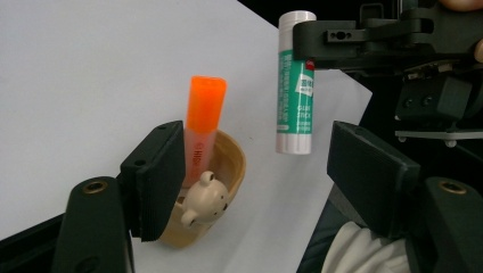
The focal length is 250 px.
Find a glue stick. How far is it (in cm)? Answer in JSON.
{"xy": [295, 71], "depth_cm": 16.5}
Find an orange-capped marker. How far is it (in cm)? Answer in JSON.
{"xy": [209, 88], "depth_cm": 16.2}
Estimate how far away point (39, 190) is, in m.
0.208
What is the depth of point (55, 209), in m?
0.204
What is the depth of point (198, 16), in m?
0.436
